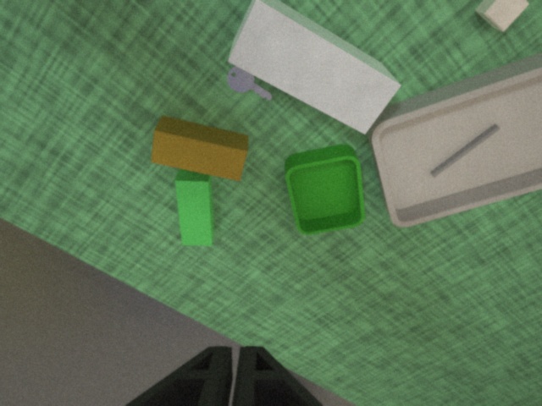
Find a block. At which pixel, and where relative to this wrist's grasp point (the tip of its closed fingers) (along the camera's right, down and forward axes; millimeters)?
(312,64), offset (39, -144, 187)

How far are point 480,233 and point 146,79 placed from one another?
0.419 metres

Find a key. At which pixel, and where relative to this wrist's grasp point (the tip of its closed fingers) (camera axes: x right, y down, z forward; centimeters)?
(245,82), offset (-1.5, -15.2, 25.3)

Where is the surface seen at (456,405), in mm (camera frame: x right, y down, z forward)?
(350, 383, 718)

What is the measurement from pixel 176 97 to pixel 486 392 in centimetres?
73.4

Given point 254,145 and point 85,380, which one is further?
point 85,380

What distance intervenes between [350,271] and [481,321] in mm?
239

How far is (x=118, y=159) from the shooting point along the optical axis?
1.306 feet

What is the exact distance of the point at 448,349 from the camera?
2.006 feet

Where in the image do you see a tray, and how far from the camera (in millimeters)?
(325, 189), 421 millimeters

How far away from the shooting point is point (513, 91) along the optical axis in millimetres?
361

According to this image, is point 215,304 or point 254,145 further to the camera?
point 215,304

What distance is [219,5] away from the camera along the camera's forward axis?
31.6cm

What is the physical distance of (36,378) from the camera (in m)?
1.980

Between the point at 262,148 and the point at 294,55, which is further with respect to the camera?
the point at 262,148

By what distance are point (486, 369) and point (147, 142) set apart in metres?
0.655

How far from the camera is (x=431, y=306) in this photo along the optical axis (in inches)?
21.56

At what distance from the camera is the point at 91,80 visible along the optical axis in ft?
1.148

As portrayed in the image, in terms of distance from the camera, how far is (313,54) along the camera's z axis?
280 millimetres

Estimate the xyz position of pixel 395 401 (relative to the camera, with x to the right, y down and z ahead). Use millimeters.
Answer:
(231, 368, 705)
